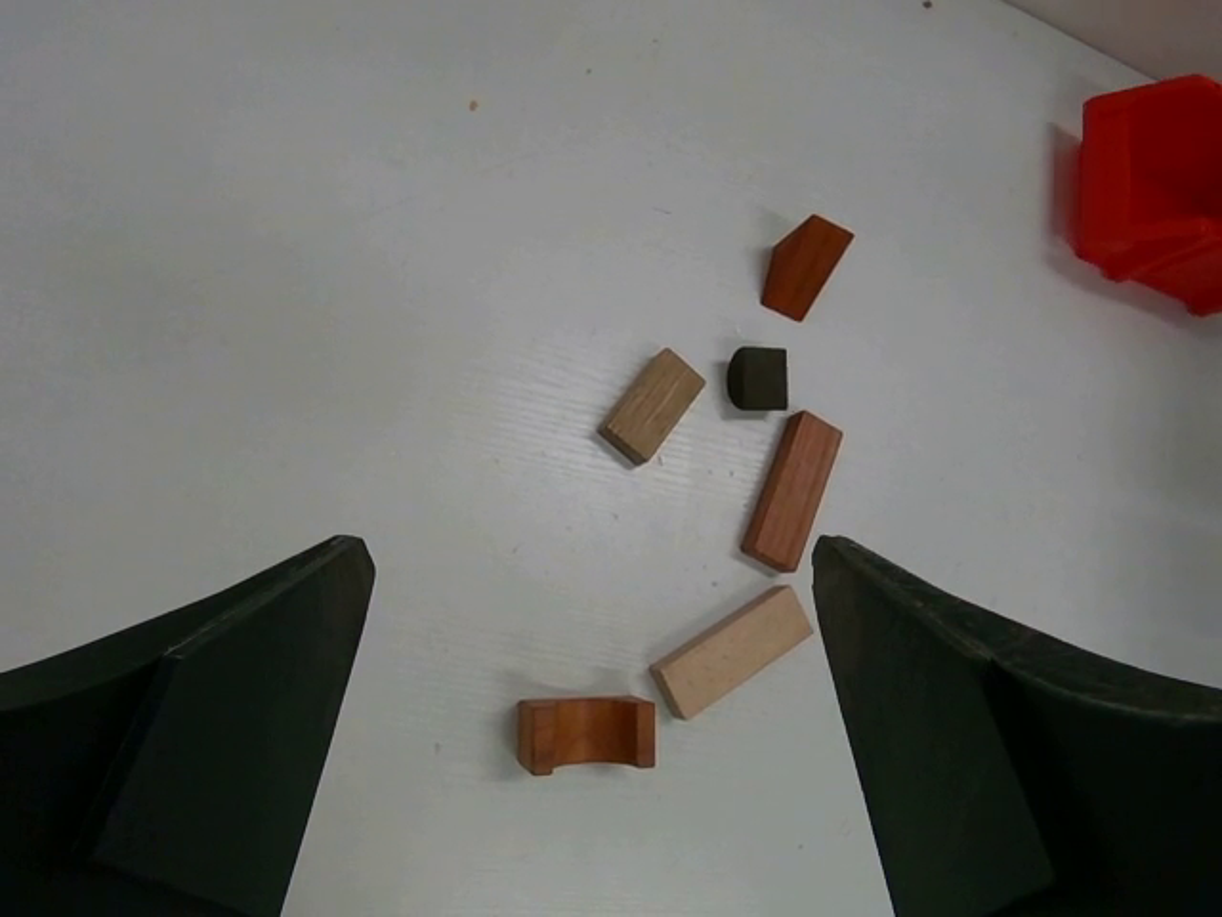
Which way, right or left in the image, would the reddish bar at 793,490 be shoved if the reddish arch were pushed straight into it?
Right.
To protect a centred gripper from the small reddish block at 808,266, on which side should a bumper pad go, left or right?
Right.
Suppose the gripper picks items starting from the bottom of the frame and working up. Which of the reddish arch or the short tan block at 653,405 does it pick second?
The short tan block.
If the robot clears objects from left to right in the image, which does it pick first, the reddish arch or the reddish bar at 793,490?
The reddish arch.
